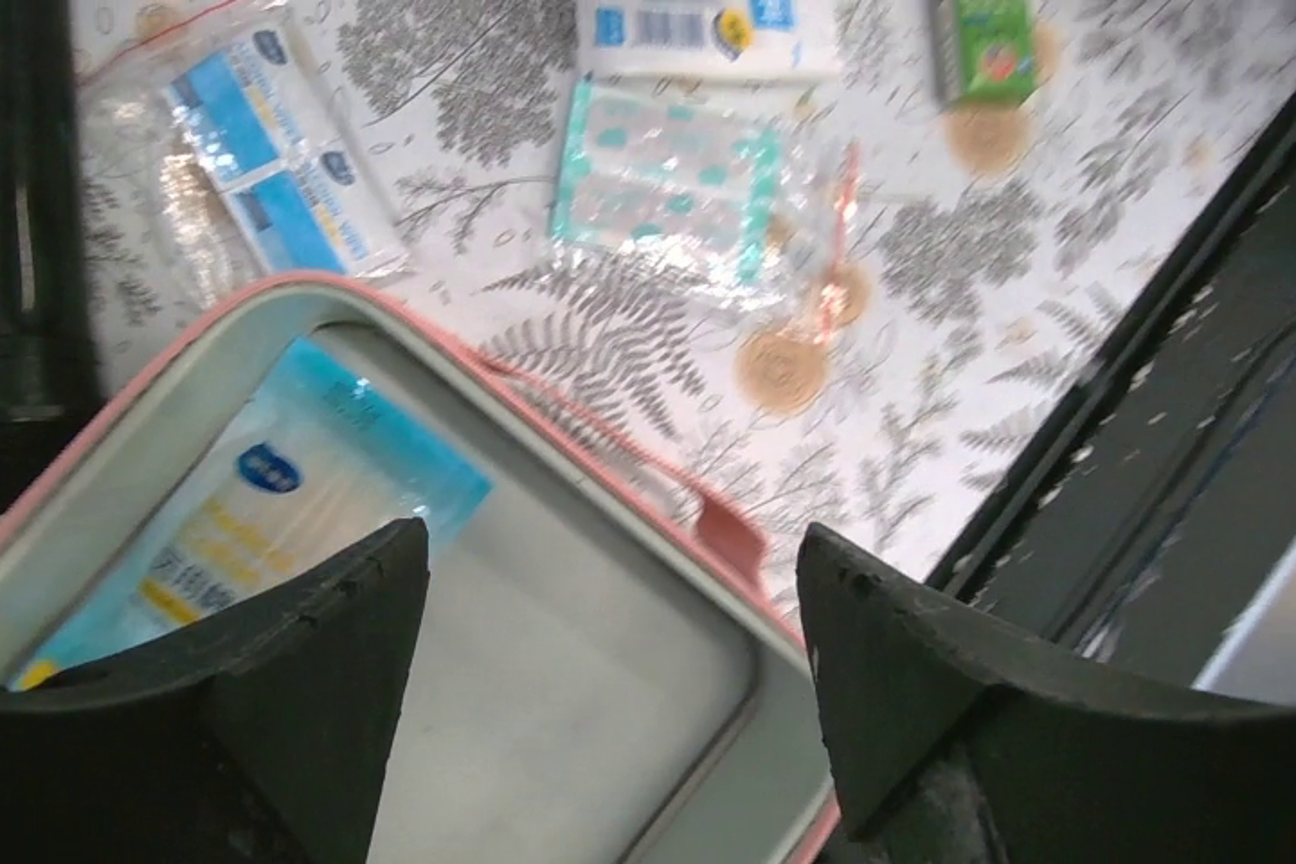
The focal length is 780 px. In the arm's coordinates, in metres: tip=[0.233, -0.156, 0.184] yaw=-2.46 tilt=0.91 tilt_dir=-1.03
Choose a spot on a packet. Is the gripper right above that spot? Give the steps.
Packet: at (749, 40)
Going straight down, the gripper lands at: (537, 498)
Error right in the picture ≈ 0.082 m
Error up in the picture ≈ 0.186 m
Picture right, in the arm's axes = (cos(yaw), sin(yaw)) = (cos(-2.46), sin(-2.46)) = (-0.777, -0.630)
Picture up, in the arm's axes = (-sin(yaw), cos(yaw)) = (0.630, -0.777)
Move = error right × picture right + error up × picture up = 0.082 × (-0.777, -0.630) + 0.186 × (0.630, -0.777) = (0.053, -0.196) m
Goal = tip + move = (0.233, -0.156) + (0.053, -0.196) = (0.286, -0.352) m
Length of the move = √(0.053² + (-0.196)²) = 0.203 m
Lined up (within 0.02 m)? 0.203 ≥ 0.02, so no
